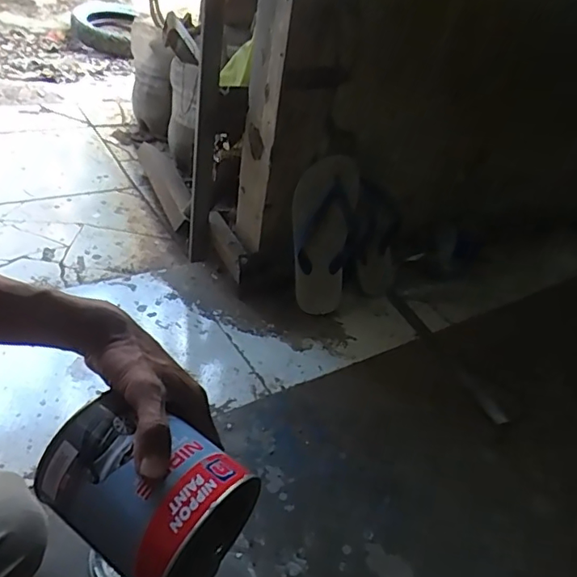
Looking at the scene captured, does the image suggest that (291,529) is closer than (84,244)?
Yes

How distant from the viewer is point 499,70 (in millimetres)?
1012

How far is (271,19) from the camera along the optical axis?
0.735 meters

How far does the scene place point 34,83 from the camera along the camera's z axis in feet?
6.008

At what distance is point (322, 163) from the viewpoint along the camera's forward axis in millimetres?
841

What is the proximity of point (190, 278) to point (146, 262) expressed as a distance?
0.117 m

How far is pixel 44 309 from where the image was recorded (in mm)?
395

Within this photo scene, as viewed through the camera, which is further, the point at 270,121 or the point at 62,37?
the point at 62,37

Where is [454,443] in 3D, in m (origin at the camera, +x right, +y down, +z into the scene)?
(0.236, 0.220, 0.758)

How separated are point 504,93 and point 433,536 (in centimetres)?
85.6

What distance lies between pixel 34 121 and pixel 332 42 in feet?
3.330

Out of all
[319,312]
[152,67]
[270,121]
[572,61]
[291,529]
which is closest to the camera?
[291,529]

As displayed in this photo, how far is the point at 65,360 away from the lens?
0.771m

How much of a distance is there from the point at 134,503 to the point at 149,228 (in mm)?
878

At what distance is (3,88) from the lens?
1.769m

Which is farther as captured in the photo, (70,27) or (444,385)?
(70,27)

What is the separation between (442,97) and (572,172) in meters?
0.501

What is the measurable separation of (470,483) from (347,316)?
343 mm

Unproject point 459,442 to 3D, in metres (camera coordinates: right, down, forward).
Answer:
(0.244, 0.220, 0.760)

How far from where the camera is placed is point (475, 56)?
37.90 inches

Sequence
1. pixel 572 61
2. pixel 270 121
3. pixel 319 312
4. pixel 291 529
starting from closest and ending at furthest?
pixel 291 529
pixel 270 121
pixel 319 312
pixel 572 61

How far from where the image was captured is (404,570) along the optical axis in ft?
1.993

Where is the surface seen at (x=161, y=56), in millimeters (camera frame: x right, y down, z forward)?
(-320, -584, 1339)
